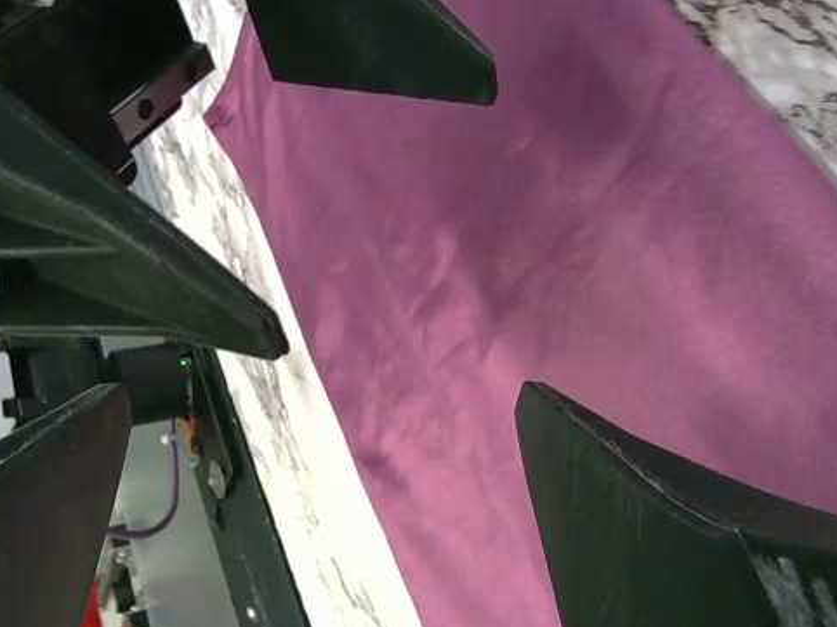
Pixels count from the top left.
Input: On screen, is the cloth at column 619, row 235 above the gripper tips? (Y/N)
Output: Y
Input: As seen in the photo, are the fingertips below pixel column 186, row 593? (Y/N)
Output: N
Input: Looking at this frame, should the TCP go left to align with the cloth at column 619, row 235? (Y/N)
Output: N
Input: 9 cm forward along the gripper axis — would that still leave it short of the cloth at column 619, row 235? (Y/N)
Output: N
